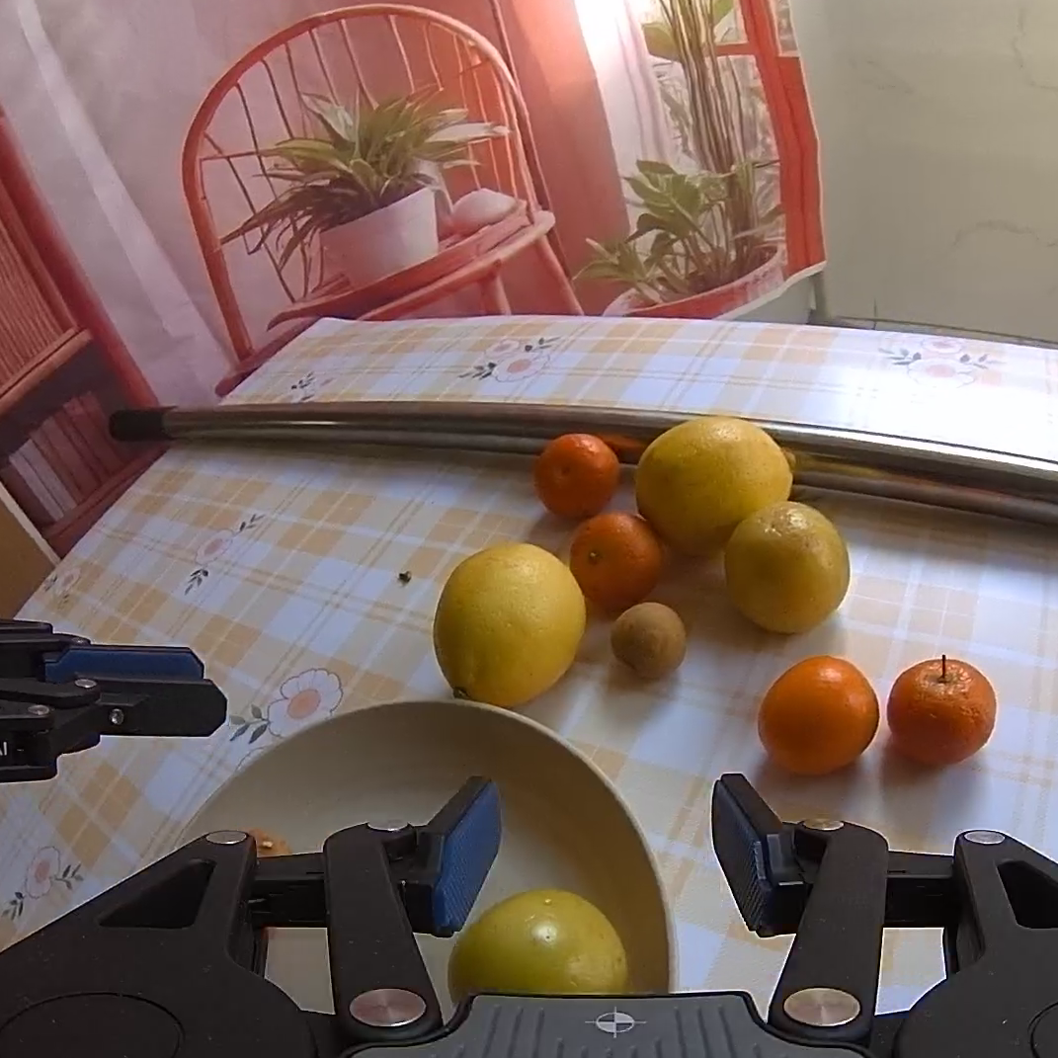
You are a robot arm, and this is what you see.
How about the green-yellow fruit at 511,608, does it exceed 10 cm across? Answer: Nope
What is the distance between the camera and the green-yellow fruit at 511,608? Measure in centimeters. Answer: I'd estimate 25.1 cm.
